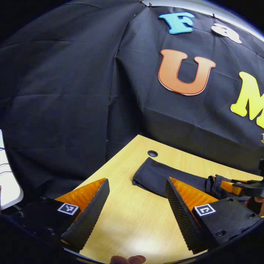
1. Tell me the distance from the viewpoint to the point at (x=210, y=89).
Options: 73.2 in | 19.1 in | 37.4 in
19.1 in
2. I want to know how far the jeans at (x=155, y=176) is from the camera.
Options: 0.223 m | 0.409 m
0.409 m
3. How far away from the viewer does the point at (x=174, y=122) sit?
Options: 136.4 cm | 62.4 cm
62.4 cm
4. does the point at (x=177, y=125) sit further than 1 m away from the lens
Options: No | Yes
No
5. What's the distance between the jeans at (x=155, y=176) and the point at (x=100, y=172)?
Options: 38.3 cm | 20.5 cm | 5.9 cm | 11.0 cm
20.5 cm
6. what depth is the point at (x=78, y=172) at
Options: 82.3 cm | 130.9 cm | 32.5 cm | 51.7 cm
82.3 cm
